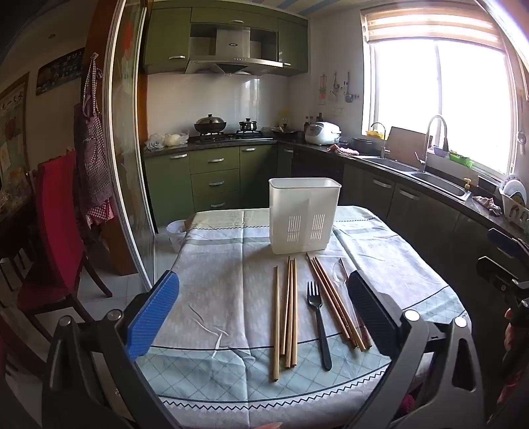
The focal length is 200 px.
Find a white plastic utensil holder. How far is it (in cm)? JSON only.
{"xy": [303, 216], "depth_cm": 40.3}
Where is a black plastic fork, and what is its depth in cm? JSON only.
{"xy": [317, 322], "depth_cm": 28.1}
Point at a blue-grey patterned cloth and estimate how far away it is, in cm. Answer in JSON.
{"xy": [215, 264], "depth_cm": 41.0}
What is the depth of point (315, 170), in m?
1.505
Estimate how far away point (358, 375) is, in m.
0.188
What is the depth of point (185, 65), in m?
1.460
